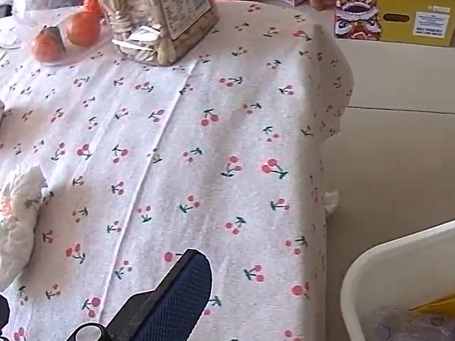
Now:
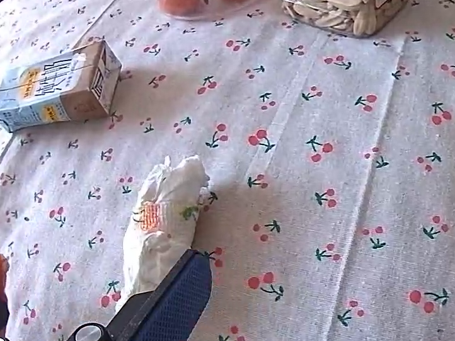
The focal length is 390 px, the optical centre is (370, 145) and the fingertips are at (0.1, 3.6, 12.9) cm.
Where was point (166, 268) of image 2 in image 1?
[14, 241]
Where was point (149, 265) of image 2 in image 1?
[3, 240]
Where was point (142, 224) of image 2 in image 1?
[1, 212]
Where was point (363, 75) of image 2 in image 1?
[158, 95]
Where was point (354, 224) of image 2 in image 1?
[132, 205]
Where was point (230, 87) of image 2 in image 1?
[71, 115]
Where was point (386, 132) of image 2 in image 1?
[165, 136]
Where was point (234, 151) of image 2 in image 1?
[67, 161]
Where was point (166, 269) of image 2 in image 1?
[13, 242]
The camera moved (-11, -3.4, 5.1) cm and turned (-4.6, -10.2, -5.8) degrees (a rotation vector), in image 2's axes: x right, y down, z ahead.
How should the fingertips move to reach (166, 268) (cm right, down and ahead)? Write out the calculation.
Same point in image 1: (14, 241)
Lens distortion: too large to triangulate
Depth ≈ 16.2 cm
Right of the camera ≈ -9.8 cm
Down from the camera ≈ 5.9 cm
From the fingertips = (right, down, depth) − fingertips = (-9.8, 5.9, 16.2) − (0.1, 3.6, 12.9) = (-9.9, 2.3, 3.3) cm
Would the fingertips close on that exact spot? no
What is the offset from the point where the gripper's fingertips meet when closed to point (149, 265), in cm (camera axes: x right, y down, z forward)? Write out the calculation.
Same point in image 1: (3, 240)
Lens distortion: noticeable, but triangulation still works here
Corrected for the turn = (3, 240) rotated by (4.6, 10.2, 5.8) degrees = (114, 168)
Shift in y = 168 − 265 = -97 px
Pixels from centre = 168 − 145 = 23 px
Depth = (focal length × move down − pixels from centre × move ahead) ÷ shift = (390 × (-3.4) − 23 × 5.1) ÷ (-97) = (-1326 − 117.3) ÷ (-97) = -1443.3 ÷ (-97) = 14.9 cm
Right of the camera ≈ -10.0 cm
Down from the camera ≈ 5.4 cm
From the fingertips = (right, down, depth) − fingertips = (-10.0, 5.4, 14.9) − (0.1, 3.6, 12.9) = (-10.1, 1.8, 2.0) cm
Would the fingertips close on that exact spot? no
